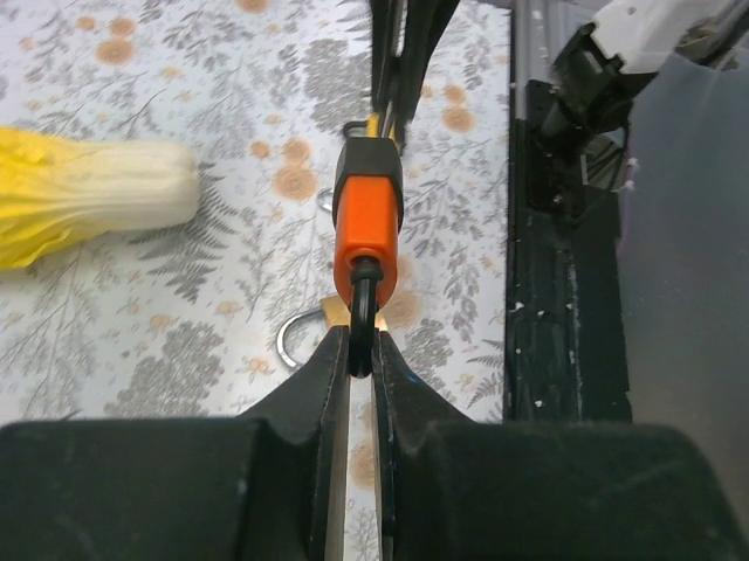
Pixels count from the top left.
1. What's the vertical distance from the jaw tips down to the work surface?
The drop is 268 millimetres.
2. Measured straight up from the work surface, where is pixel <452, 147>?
Its height is 0 millimetres.
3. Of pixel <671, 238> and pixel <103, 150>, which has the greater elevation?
It's pixel <103, 150>.
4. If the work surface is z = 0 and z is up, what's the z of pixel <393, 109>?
Its height is 274 millimetres.
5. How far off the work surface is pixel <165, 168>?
It's 71 millimetres up.
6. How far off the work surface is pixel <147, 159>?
It's 74 millimetres up.
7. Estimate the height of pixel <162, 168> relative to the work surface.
Its height is 72 millimetres.
